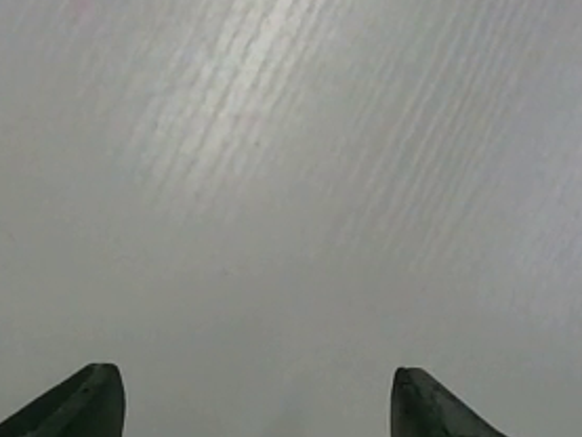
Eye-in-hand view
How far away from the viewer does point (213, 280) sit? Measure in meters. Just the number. 0.256
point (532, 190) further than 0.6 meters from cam No.
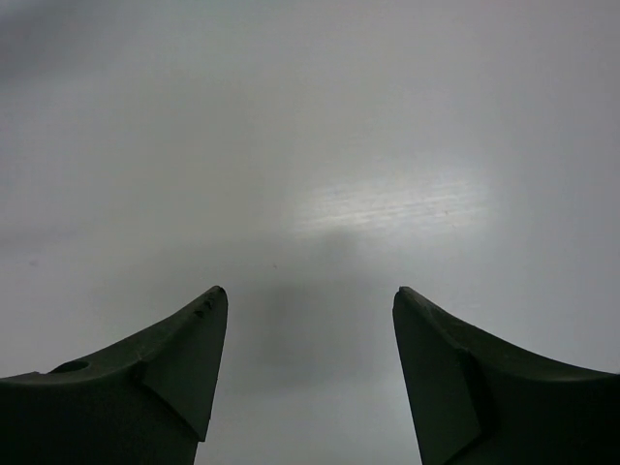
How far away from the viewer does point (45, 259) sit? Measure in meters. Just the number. 0.310
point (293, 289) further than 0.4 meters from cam No.
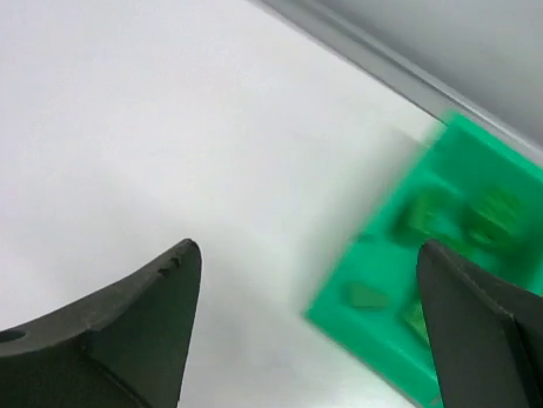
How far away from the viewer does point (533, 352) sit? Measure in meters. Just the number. 0.071
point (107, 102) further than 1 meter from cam No.
